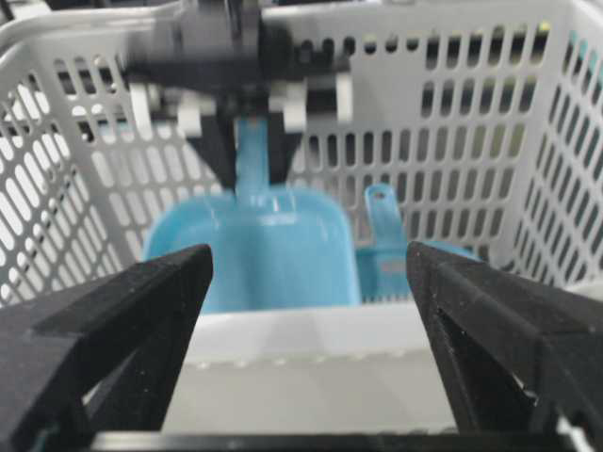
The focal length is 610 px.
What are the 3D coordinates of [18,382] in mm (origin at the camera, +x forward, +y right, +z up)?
(80, -36, -19)

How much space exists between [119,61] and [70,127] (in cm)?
6.4

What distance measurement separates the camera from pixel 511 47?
0.413m

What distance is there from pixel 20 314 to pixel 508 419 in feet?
0.289

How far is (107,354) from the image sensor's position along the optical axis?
95mm

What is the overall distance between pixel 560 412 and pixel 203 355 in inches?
5.51

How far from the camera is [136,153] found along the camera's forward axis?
1.550 ft

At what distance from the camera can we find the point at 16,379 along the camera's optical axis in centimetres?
8.0

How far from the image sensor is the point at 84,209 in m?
0.465

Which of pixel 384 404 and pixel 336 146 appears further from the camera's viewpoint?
pixel 336 146

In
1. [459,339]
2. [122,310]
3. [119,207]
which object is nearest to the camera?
[122,310]

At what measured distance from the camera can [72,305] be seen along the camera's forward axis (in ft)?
0.330

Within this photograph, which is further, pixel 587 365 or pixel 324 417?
pixel 324 417

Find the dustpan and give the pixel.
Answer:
(255,250)

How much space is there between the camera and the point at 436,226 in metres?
0.496

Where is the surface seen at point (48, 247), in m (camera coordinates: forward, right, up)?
(0.420, -0.171, -0.008)

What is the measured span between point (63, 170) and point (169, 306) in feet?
1.161

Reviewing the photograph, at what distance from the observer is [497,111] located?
1.439ft
